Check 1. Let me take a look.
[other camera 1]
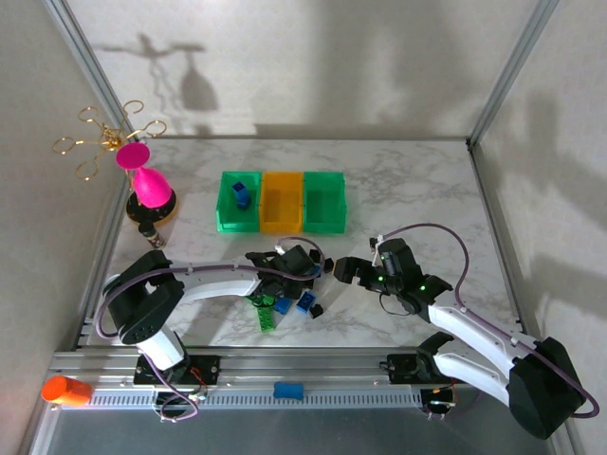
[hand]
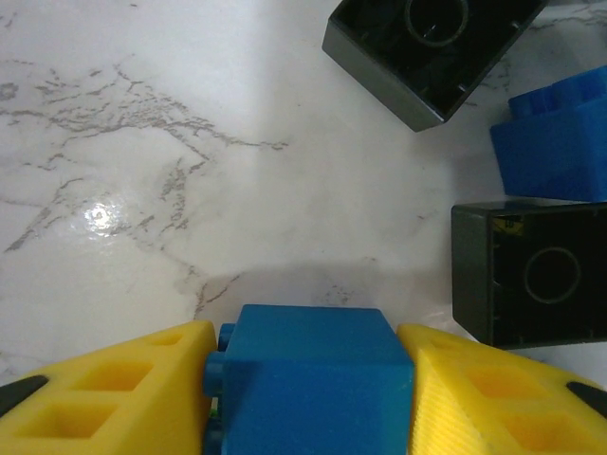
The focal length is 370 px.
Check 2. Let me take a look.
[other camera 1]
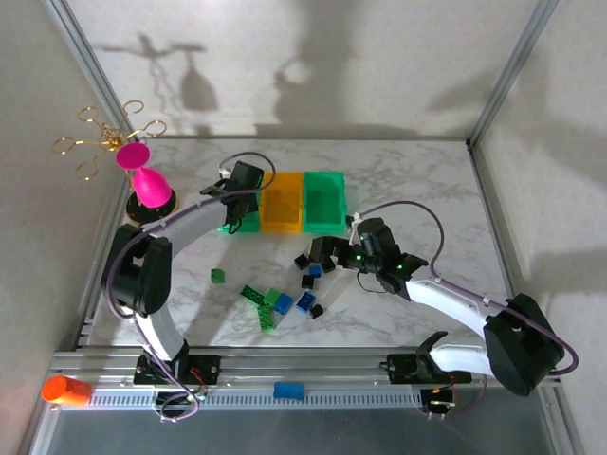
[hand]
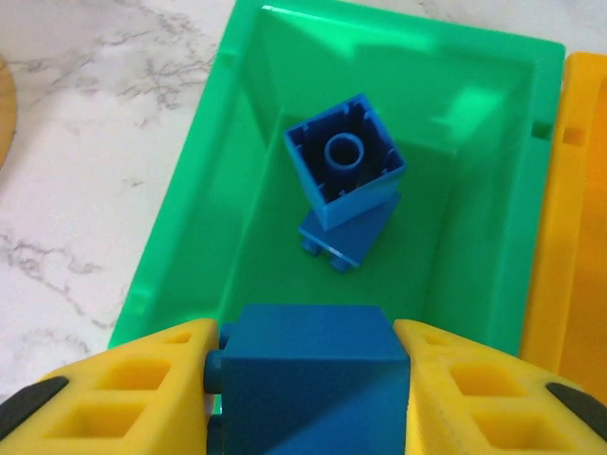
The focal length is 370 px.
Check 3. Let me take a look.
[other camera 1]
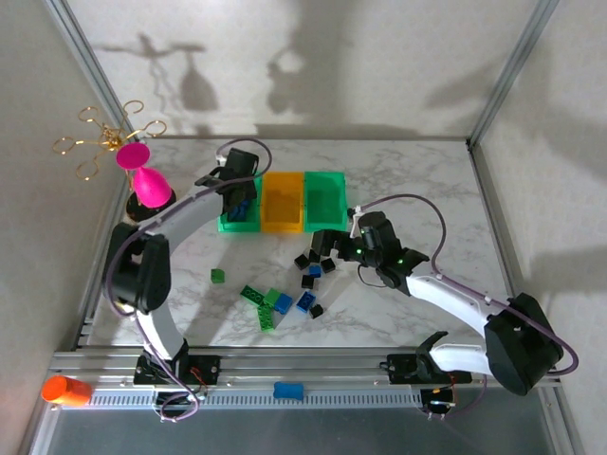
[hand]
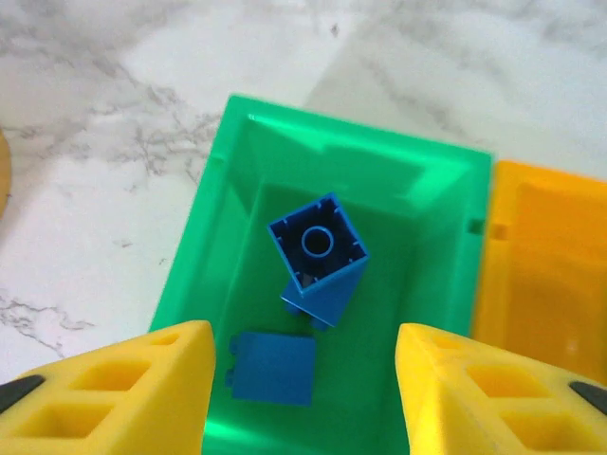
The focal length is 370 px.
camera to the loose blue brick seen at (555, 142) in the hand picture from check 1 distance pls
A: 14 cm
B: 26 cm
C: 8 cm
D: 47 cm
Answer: C
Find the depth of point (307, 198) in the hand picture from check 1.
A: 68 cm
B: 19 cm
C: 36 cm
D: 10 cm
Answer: D
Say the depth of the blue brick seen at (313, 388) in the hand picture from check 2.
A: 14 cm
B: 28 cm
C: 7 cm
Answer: C
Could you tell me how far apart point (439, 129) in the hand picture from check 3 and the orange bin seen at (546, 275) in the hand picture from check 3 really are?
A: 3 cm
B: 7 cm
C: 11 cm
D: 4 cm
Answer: C
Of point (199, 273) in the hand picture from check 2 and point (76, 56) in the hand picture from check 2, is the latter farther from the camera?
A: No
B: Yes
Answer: B
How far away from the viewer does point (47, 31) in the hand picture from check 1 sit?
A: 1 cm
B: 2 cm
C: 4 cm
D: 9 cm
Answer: D
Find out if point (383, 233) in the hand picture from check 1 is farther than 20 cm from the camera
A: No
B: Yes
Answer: A
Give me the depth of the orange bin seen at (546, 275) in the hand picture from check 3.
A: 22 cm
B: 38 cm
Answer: A
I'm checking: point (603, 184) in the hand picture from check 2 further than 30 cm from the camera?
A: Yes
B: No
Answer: B
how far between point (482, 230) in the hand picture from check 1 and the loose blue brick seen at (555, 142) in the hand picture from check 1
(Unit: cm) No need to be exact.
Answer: 2 cm
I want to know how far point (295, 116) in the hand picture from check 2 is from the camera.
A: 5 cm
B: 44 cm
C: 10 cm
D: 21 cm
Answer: D
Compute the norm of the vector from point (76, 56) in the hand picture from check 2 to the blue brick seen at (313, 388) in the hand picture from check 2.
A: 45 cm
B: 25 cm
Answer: B
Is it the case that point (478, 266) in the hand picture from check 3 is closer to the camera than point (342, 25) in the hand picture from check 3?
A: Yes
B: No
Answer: A
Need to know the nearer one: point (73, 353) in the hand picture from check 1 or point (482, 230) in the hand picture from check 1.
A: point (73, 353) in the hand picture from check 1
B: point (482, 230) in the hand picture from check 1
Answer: B
